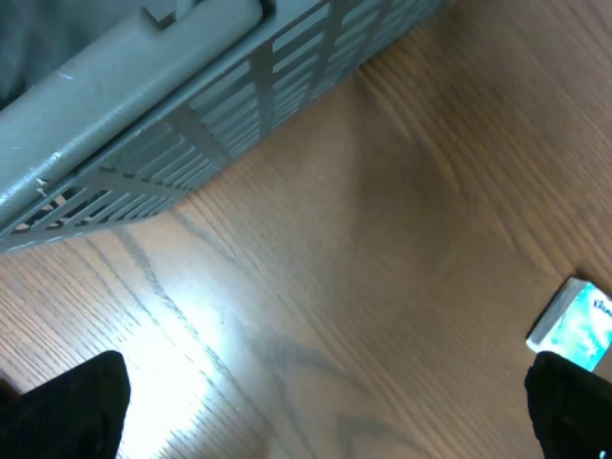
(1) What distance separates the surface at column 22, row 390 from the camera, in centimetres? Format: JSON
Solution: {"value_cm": 34.8}
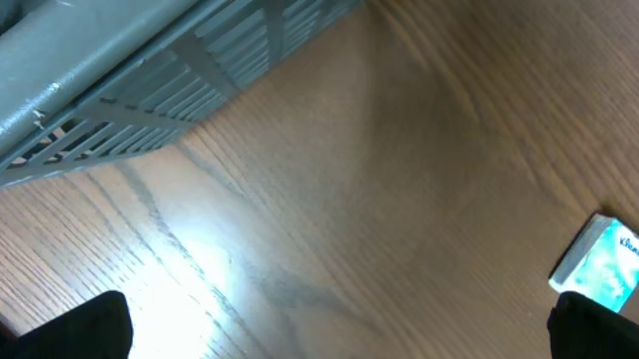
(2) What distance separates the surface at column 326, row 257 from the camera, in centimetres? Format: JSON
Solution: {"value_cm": 35.9}
